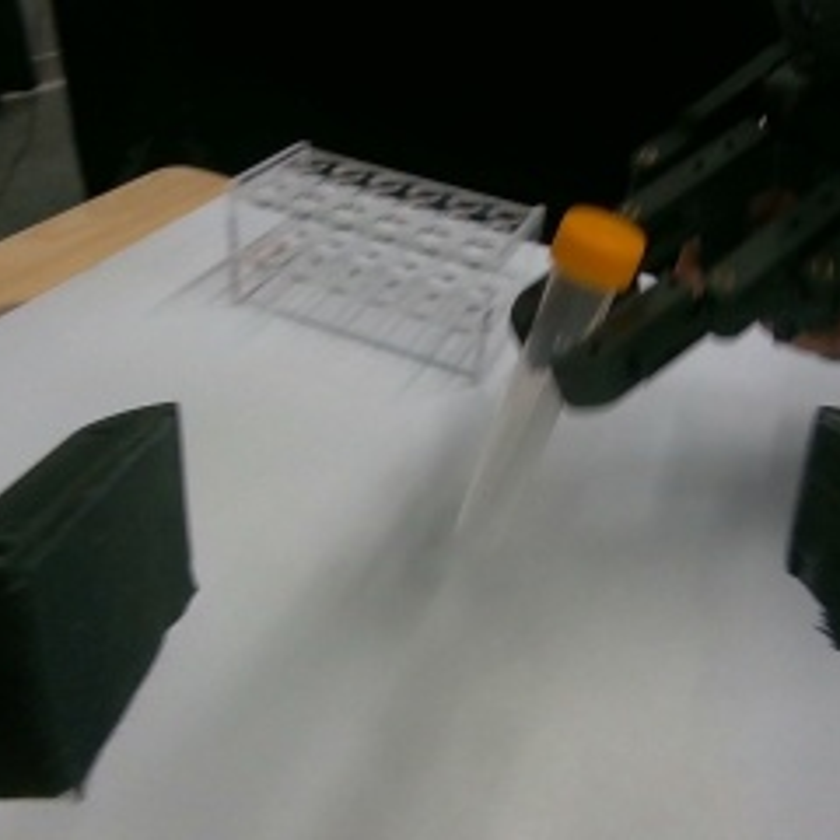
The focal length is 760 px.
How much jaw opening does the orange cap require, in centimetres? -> 2.0 cm
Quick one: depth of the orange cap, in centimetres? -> 17.9 cm
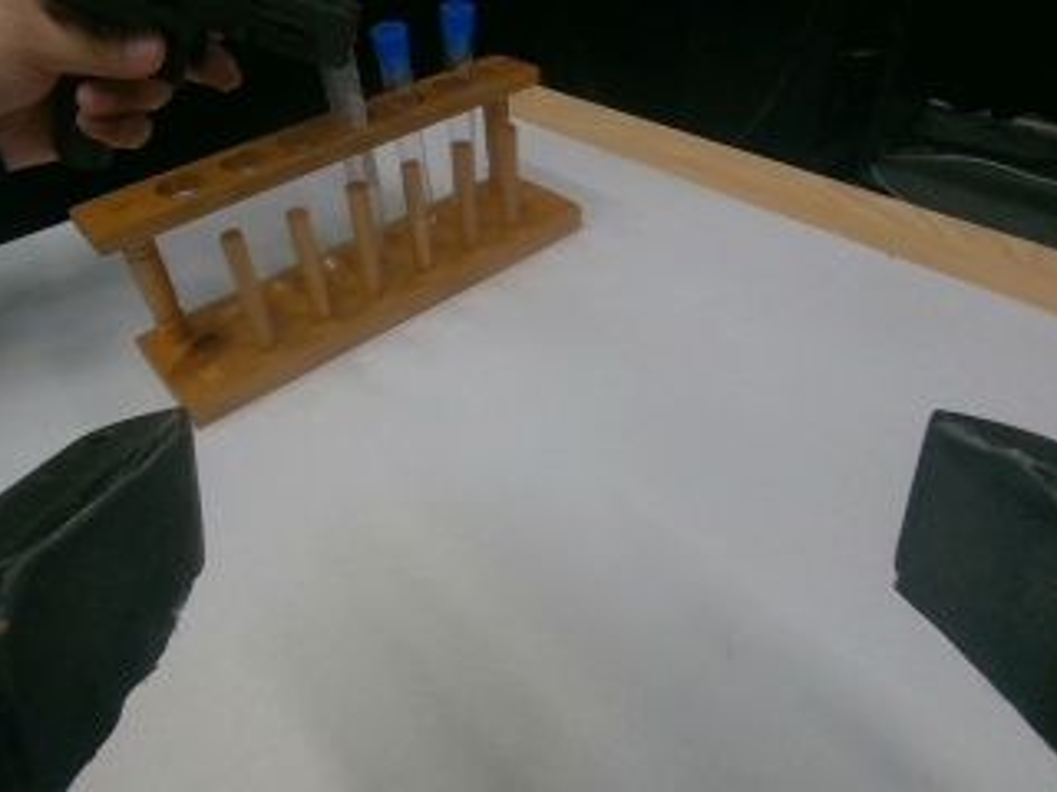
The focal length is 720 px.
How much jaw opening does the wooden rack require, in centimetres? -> 10.4 cm
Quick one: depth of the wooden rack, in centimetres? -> 33.6 cm
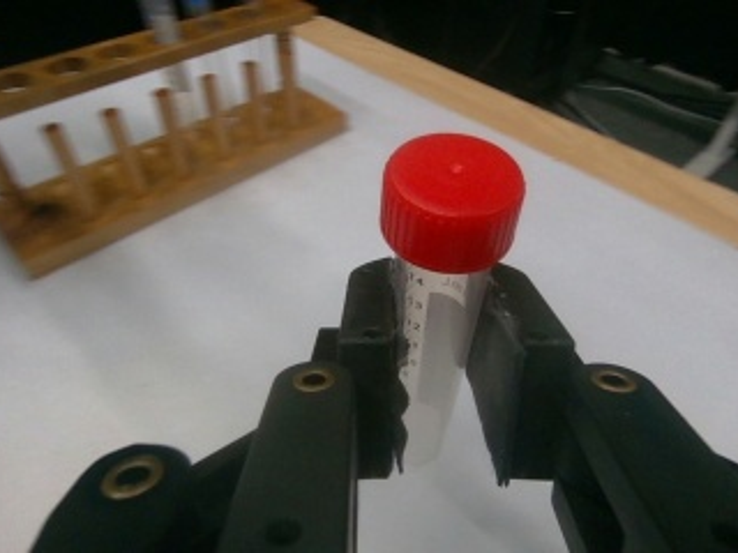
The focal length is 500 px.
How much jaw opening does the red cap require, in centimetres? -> 1.6 cm
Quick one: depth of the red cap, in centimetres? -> 6.0 cm
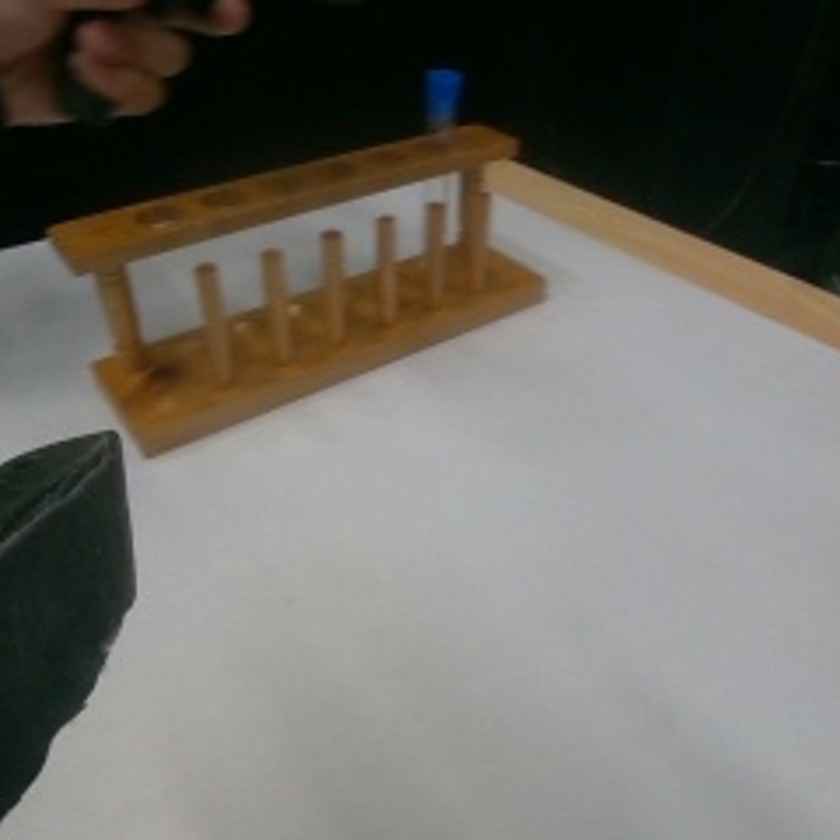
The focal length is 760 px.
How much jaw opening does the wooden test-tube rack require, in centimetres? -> 10.3 cm
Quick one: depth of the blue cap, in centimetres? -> 37.7 cm
